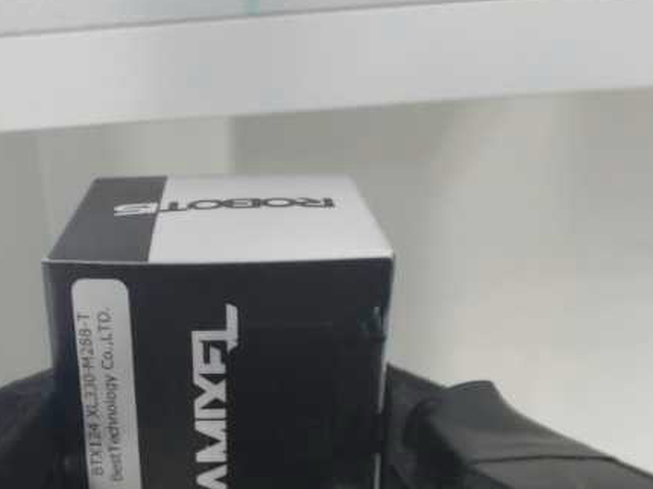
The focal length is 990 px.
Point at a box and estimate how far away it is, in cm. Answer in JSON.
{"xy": [219, 306], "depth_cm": 11.8}
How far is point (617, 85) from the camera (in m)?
0.158
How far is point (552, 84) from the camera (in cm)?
15.9
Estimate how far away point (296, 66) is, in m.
0.160
